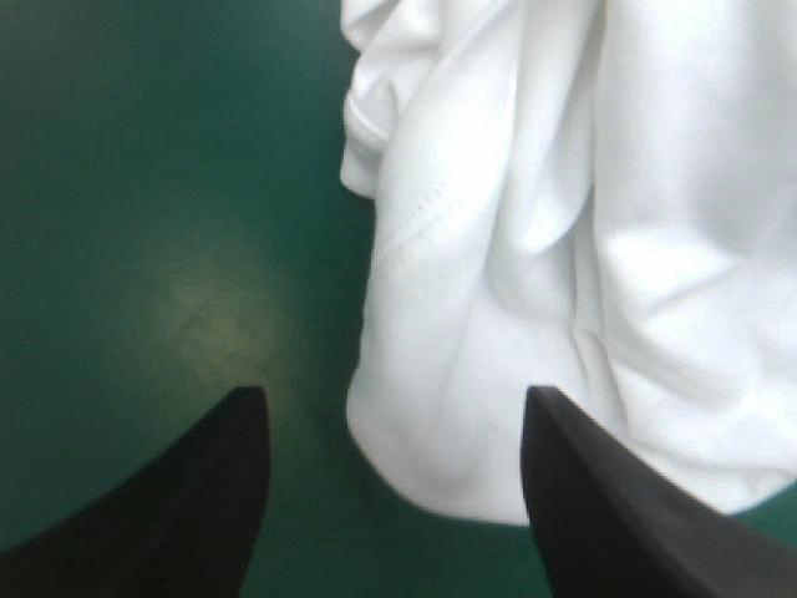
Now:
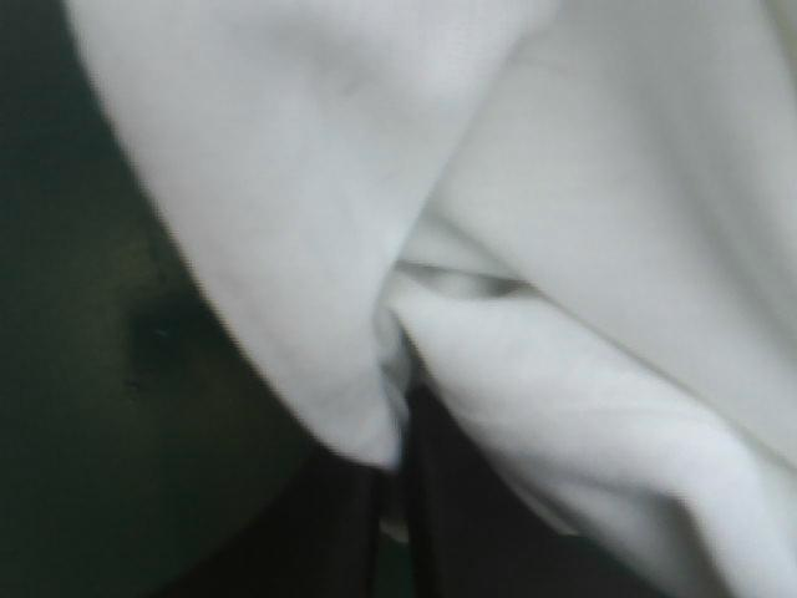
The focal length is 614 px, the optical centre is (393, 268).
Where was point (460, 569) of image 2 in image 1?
on the gripper
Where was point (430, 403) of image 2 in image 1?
on the gripper
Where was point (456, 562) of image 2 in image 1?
on the gripper
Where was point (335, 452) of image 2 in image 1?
on the gripper
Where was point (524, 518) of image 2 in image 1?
on the gripper
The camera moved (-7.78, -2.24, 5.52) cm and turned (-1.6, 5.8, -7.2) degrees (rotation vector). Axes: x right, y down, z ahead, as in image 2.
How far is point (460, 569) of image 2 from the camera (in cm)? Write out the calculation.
In image 1: it moves with the camera, so can't triangulate
Depth by eye ≈ 6.2 cm
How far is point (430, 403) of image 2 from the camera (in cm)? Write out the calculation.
In image 1: it moves with the camera, so can't triangulate
Depth by eye ≈ 10.7 cm
